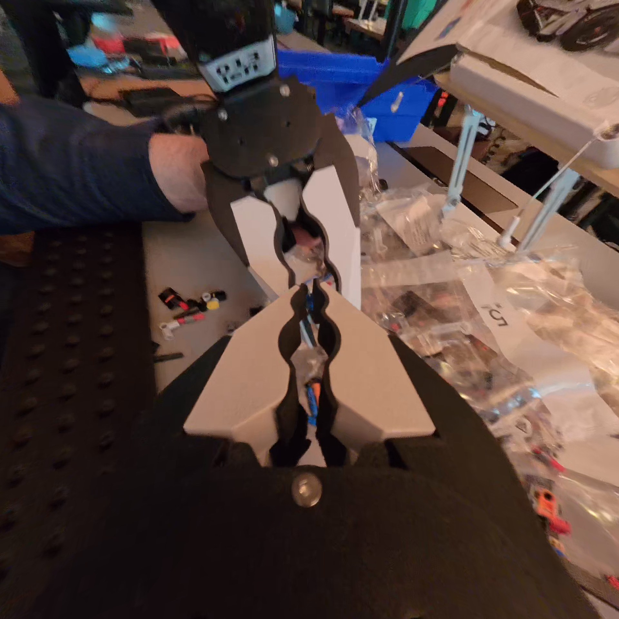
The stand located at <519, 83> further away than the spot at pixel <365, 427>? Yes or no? yes
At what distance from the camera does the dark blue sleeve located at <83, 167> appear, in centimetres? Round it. around 23 cm
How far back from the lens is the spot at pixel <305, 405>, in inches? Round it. around 9 in
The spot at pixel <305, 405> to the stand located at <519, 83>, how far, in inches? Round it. around 13 in
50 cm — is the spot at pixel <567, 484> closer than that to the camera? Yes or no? yes
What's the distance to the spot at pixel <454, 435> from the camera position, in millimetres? around 63 mm
